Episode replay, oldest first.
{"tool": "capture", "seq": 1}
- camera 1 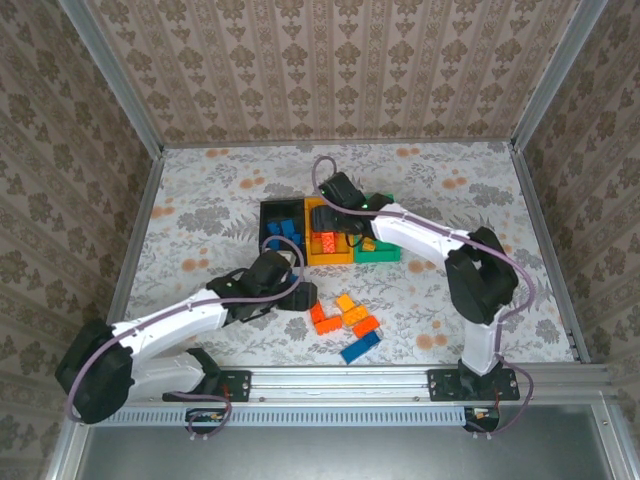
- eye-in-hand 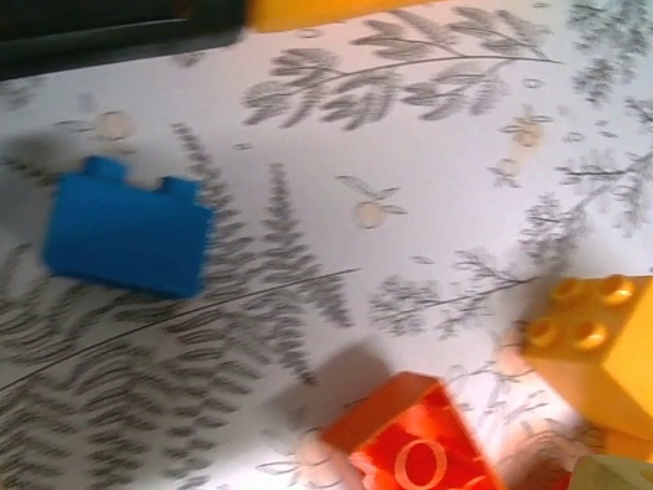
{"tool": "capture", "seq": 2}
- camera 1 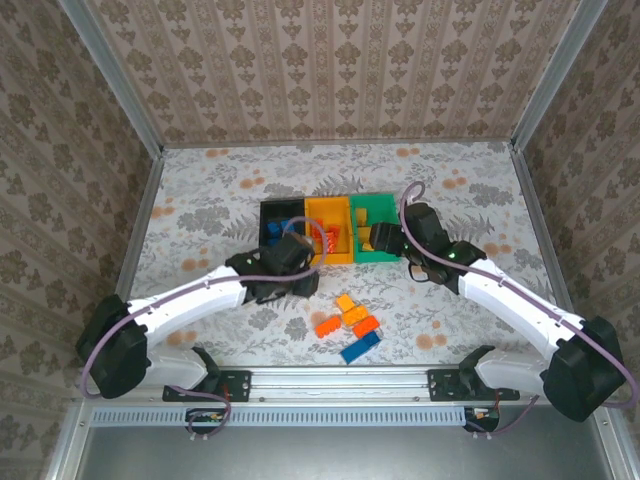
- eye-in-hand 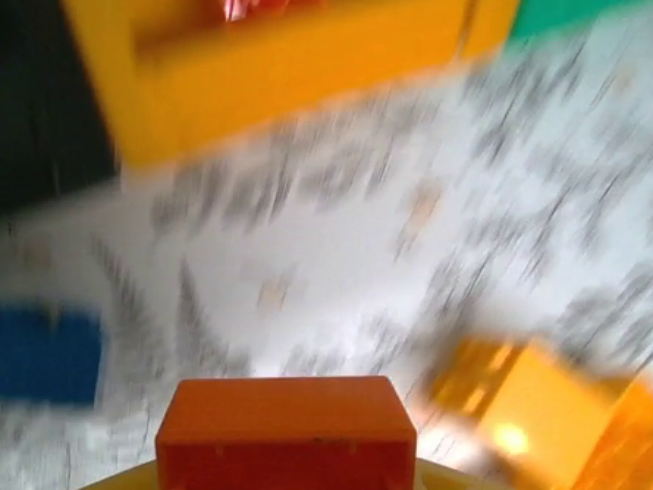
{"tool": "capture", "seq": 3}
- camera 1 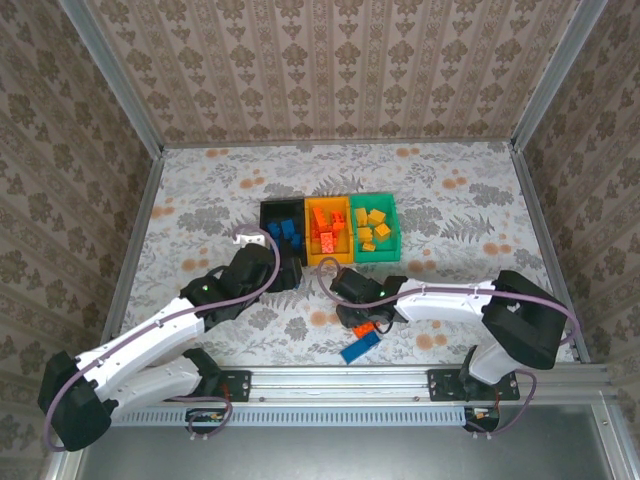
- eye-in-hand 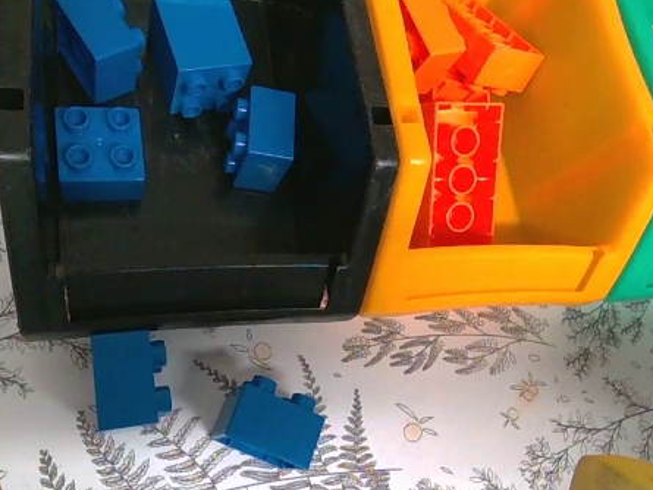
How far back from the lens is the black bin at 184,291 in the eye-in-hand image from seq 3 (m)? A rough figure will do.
around 0.19 metres
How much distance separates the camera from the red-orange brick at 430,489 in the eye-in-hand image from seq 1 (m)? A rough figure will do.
around 0.15 metres
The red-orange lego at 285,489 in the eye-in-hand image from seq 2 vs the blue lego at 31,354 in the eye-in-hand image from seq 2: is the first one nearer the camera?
yes
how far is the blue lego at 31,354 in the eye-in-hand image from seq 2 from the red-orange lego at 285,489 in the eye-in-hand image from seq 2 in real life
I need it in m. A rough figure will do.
around 0.10 metres
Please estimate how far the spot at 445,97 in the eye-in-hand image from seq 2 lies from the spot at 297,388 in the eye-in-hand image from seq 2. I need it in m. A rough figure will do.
around 0.16 metres
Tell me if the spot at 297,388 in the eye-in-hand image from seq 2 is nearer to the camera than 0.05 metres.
no
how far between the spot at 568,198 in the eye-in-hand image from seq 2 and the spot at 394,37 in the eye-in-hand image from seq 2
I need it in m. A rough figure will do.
around 0.10 metres
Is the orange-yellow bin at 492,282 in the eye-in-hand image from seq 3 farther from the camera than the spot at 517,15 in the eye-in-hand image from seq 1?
yes
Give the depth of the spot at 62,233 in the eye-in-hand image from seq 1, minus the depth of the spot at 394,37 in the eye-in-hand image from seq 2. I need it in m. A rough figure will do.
-0.06 metres
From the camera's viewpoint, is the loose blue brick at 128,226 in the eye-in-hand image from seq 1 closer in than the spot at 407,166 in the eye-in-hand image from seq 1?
yes
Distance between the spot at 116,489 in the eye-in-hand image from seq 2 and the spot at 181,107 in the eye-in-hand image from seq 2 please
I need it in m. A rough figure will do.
around 0.09 metres
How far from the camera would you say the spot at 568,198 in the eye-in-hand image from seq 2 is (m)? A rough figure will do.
around 0.22 metres
